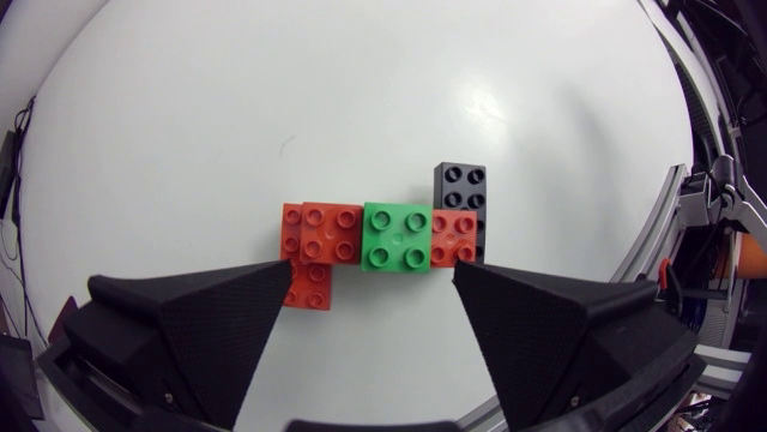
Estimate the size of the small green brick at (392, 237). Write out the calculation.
Physical size ≈ 3.1 cm
Edges: (363, 236), (431, 239)
Apparent size = √((431 − 363)² + (239 − 236)²) = 68 px
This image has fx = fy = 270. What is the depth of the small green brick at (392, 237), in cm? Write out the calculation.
Depth = focal length × physical size / apparent size = 270 × 3.1 / 68 = 12.3 cm
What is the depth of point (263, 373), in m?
0.193
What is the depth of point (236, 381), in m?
0.062
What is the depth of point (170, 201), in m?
0.206
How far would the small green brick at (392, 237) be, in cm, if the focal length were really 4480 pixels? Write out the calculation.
Depth = focal length × physical size / apparent size = 4480 × 3.1 / 68 = 204.2 cm
